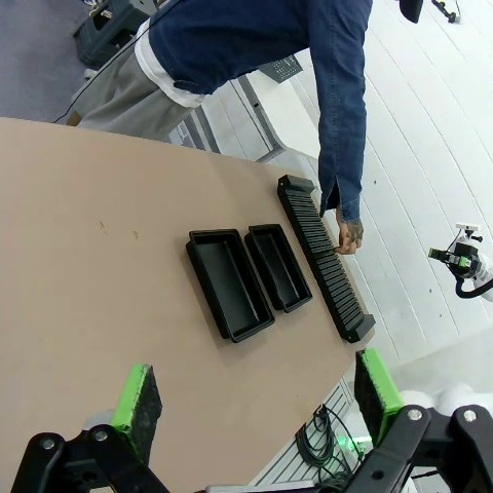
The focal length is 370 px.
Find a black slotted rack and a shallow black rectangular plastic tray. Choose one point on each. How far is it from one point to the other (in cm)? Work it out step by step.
Black slotted rack: pixel (352, 323), depth ≈ 95.8 cm
Shallow black rectangular plastic tray: pixel (236, 298), depth ≈ 64.6 cm
Offset across the image ≈ 30.1 cm
Depth offset = 95.8 - 64.6 = 31.2 cm
Distance = sqrt(offset across the image^2 + depth offset^2) = sqrt(30.1^2 + 31.2^2) = 43.4 cm
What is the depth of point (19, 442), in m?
0.263
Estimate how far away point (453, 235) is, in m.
1.792
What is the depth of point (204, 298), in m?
0.580
